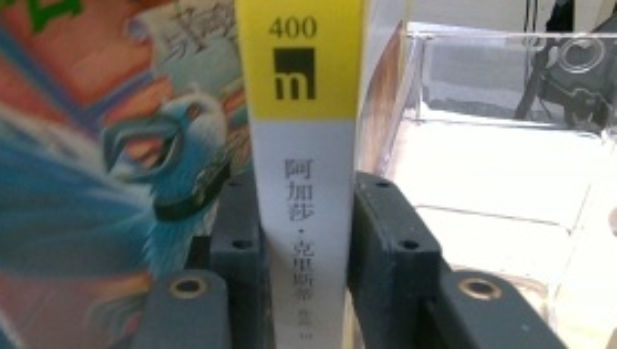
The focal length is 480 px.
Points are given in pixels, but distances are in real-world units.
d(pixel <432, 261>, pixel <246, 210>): 3 cm.
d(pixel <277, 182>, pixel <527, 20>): 140 cm.
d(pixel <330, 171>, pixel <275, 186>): 1 cm.
